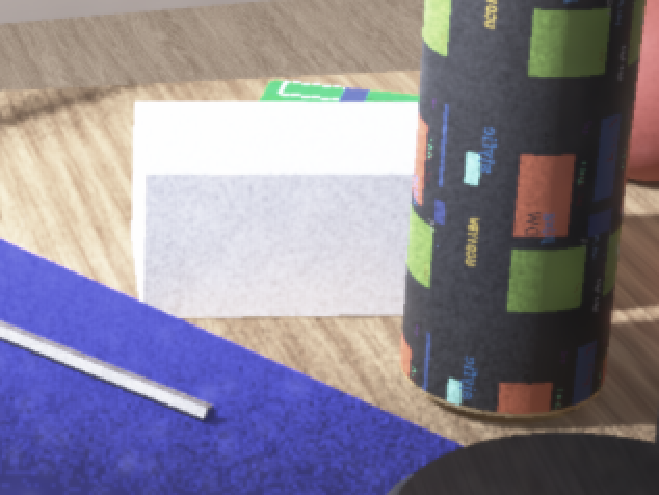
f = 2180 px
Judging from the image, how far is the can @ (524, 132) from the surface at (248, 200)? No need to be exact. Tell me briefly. ~0.10 metres
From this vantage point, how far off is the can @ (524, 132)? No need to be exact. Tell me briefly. Maybe 0.51 metres.
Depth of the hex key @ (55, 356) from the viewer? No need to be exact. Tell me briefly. Roughly 0.52 metres from the viewpoint.
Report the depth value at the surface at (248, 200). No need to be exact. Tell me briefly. Around 0.58 metres.
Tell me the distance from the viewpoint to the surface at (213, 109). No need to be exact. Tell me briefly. Maybe 0.62 metres.
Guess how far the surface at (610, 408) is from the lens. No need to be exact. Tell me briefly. 0.56 metres, roughly.
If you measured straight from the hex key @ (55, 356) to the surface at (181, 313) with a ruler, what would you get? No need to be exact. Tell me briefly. Best guess: 0.07 metres.
